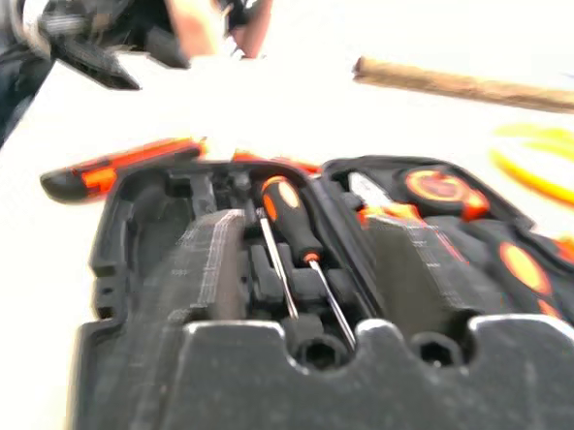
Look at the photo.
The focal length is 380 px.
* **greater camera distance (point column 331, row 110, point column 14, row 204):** point column 331, row 110
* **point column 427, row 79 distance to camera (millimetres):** 612
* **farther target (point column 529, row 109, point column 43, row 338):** point column 529, row 109
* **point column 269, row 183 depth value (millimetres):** 291
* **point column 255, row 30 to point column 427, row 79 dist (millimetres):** 538
